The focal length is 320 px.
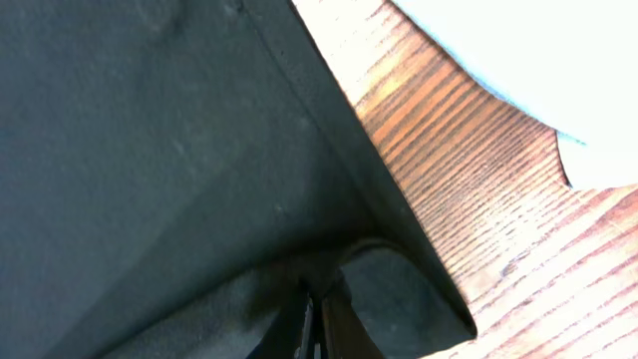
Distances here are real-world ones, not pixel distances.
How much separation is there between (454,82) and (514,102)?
24 millimetres

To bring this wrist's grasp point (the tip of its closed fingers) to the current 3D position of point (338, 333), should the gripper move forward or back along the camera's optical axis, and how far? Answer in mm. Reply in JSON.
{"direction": "back", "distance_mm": 33}

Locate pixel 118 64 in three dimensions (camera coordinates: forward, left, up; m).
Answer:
(0.153, 0.095, 0.054)

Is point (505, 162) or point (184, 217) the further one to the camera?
point (184, 217)

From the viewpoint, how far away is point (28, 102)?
16.5cm

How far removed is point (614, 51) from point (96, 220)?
0.809 ft

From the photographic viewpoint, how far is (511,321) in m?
0.158

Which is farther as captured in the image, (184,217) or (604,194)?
(184,217)

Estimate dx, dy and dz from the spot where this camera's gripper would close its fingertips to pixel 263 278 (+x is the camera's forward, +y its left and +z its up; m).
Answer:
(0.075, 0.027, -0.018)

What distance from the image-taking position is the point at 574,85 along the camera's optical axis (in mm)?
117

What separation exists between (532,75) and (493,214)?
6.1cm

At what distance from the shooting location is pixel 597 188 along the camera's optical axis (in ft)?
0.443

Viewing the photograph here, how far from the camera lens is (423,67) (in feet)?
0.439

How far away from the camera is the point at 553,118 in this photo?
11.9 cm

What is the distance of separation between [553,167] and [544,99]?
0.034 metres

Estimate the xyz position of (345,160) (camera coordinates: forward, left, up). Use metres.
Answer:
(0.150, -0.014, 0.008)

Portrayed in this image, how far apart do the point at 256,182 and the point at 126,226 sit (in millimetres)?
80

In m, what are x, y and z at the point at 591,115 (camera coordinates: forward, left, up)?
(0.117, -0.101, 0.023)

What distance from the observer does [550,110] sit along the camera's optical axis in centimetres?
11.9

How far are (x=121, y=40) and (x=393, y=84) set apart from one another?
127 mm

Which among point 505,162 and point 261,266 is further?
point 261,266

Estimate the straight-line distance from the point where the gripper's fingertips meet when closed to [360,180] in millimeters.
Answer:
69

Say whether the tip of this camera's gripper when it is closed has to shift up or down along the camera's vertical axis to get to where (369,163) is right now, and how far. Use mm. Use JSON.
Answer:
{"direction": "up", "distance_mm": 42}

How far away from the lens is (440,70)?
0.437ft

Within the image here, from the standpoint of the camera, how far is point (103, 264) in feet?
0.600
